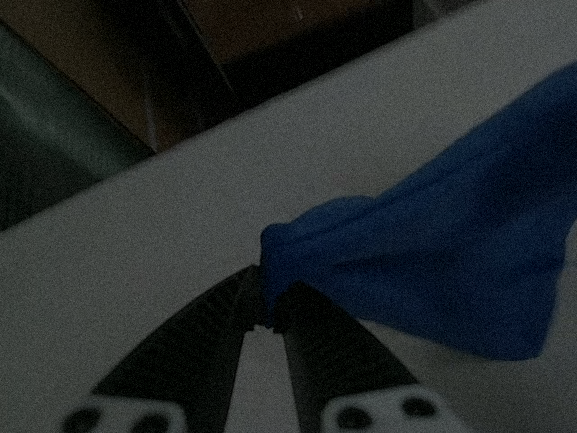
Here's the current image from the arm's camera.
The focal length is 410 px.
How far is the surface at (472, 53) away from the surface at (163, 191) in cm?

38.3cm

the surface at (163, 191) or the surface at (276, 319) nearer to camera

The surface at (276, 319)

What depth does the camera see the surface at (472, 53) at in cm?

43.8cm

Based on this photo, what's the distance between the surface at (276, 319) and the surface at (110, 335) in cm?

37.1cm

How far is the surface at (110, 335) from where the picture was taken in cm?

43.4cm

